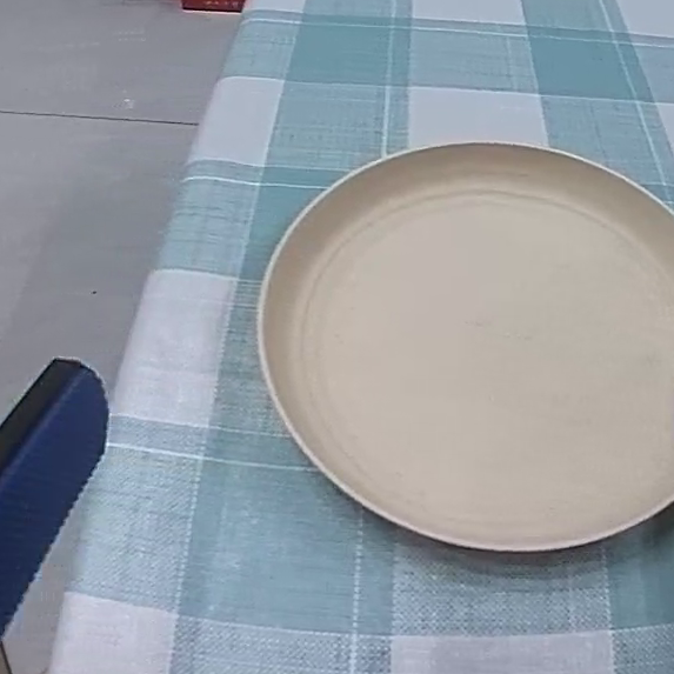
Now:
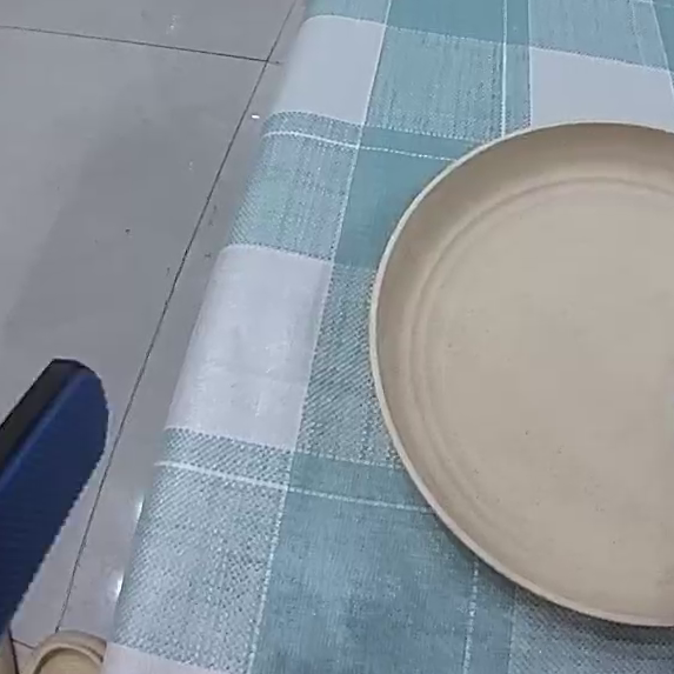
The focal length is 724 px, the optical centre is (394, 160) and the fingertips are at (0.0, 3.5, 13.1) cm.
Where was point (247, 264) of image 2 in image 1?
[168, 283]
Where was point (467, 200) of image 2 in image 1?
[345, 218]
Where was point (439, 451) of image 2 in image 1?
[325, 422]
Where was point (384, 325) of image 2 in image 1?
[272, 323]
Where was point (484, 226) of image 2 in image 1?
[361, 238]
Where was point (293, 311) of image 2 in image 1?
[205, 318]
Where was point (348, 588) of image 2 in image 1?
[255, 538]
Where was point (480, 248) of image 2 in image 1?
[359, 256]
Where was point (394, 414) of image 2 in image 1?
[283, 395]
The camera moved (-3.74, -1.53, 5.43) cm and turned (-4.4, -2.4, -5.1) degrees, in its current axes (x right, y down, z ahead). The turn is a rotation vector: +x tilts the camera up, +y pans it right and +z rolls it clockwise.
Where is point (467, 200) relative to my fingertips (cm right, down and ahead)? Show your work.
Same point in image 1: (345, 218)
Lens distortion: small
With the camera's turn undone = (345, 218) rotated by (4.4, 2.4, 5.1) degrees = (373, 159)
Shift in x = 373 - 467 = -94 px
Pixels from centre = 373 - 394 = -21 px
Depth = (focal length * move right - pixels from centre * move ahead) / shift = (724 * (-3.74) - (-21) * 5.43) / (-94) = (-2707.76 - (-114.03)) / (-94) = -2593.73 / (-94) = 27.6 cm
Right of the camera = (x - centre x) * depth / focal length = (467 - 394) * 27.6 / 724 = 2.8 cm
Down from the camera = (y - centre y) * depth / focal length = (200 - 160) * 27.6 / 724 = 1.5 cm
From the fingertips = (right, down, depth) - fingertips = (2.8, 1.5, 27.6) - (0.0, 3.5, 13.1) = (2.8, -2.0, 14.5) cm
If I closed now, would that point be between the fingertips? no
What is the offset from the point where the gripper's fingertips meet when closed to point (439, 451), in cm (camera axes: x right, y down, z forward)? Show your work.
Same point in image 1: (325, 422)
Lens distortion: too large to triangulate
Depth by eye ~ 21.2 cm
Right of the camera ~ 1.4 cm
Down from the camera ~ 9.1 cm
From the fingertips = (right, down, depth) - fingertips = (1.4, 9.1, 21.2) - (0.0, 3.5, 13.1) = (1.4, 5.6, 8.1) cm
If I closed now, would that point be between the fingertips? no
